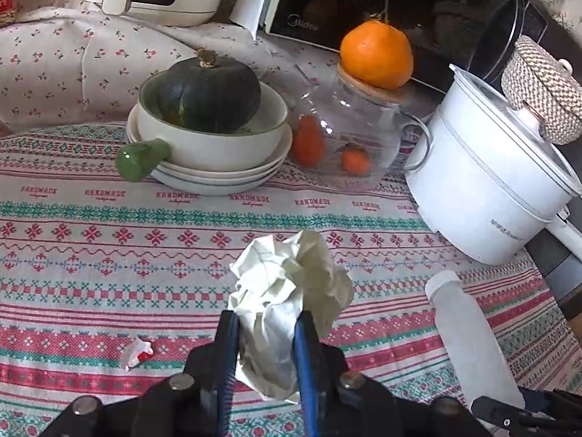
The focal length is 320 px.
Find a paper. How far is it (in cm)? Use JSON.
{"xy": [291, 276], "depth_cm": 12.3}
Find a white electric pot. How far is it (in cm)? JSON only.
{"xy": [489, 185], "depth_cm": 27.5}
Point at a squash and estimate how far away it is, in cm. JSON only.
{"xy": [211, 92], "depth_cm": 24.8}
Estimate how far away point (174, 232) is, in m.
0.26
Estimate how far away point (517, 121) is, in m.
0.27
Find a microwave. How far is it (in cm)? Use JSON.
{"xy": [460, 8], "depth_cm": 28.7}
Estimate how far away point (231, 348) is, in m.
0.10
